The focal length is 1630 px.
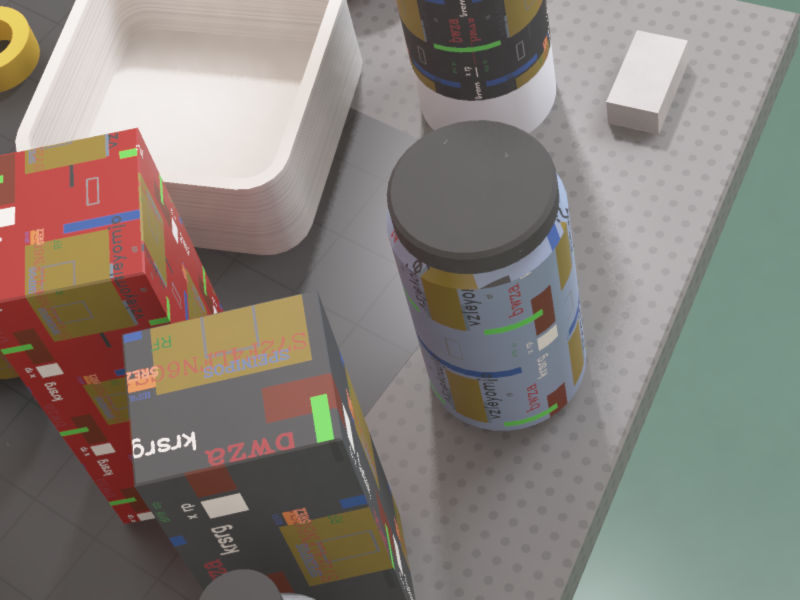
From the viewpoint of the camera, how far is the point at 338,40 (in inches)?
34.72

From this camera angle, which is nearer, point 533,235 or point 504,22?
point 533,235

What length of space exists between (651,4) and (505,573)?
1.154 feet

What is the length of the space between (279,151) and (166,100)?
0.14 metres

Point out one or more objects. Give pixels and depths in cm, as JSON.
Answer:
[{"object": "block", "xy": [647, 82], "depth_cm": 86.9}, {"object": "box", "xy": [91, 288], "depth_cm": 62.9}]

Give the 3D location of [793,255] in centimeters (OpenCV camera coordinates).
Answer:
(39.2, -4.4, 162.3)

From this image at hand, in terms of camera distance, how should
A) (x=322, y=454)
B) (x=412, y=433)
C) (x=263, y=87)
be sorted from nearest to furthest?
1. (x=322, y=454)
2. (x=412, y=433)
3. (x=263, y=87)

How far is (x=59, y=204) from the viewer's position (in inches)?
25.59

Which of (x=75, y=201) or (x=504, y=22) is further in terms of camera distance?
(x=504, y=22)

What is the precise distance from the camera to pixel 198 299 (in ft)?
2.38

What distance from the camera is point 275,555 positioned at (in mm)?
641

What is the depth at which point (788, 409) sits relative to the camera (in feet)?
5.03

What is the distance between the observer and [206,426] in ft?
1.92

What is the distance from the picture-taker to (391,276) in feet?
2.79

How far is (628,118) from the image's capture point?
34.29 inches

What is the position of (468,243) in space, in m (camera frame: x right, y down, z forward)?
(0.028, -0.023, 0.668)

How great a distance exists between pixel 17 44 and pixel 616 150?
357 mm

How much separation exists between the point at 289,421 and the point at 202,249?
12.35 inches
